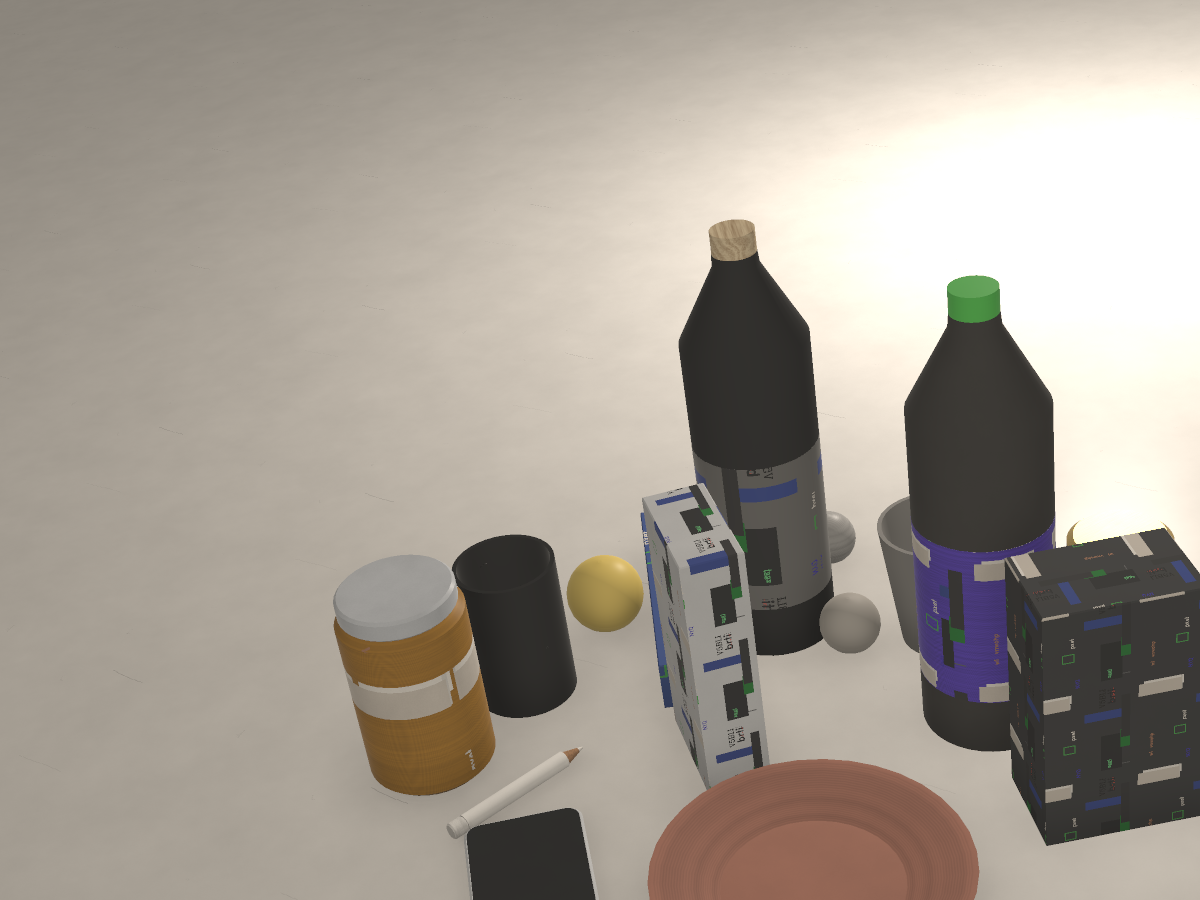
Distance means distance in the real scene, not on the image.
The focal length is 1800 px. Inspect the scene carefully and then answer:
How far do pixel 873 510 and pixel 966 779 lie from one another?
32.6 centimetres

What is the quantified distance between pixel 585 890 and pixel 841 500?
0.464 m

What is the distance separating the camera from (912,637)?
1255mm

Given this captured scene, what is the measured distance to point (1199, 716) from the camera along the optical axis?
104.6 centimetres

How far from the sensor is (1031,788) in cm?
109.1

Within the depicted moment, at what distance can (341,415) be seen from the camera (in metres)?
1.692

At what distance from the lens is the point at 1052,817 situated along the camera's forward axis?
1.070m

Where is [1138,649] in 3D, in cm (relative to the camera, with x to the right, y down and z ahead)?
(30.4, 11.3, 101.6)

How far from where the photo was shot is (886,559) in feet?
4.043

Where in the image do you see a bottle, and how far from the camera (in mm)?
(974, 509), 1070 mm

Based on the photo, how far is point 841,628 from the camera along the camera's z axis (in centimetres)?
124.5

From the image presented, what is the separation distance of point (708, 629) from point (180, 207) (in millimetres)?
1345

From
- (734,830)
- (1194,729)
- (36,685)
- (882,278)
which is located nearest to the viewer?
(1194,729)

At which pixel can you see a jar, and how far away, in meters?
[413, 674], 1.145 meters

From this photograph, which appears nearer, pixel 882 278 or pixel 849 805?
pixel 849 805

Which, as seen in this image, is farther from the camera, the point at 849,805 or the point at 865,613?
the point at 865,613

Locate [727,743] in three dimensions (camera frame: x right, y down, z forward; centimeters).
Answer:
(8.1, 18.5, 113.8)

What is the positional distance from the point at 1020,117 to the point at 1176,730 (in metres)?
1.196

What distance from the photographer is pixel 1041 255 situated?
1776mm
